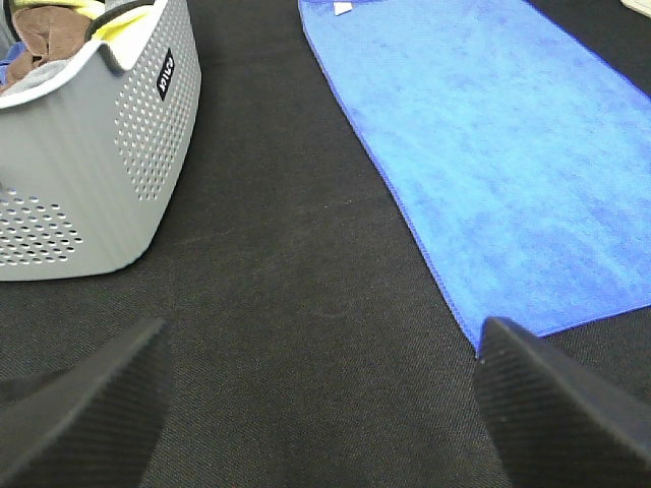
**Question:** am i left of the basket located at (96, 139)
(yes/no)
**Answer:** no

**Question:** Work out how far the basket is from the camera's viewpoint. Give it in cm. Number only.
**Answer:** 34.7

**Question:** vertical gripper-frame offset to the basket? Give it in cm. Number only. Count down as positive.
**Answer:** -0.2

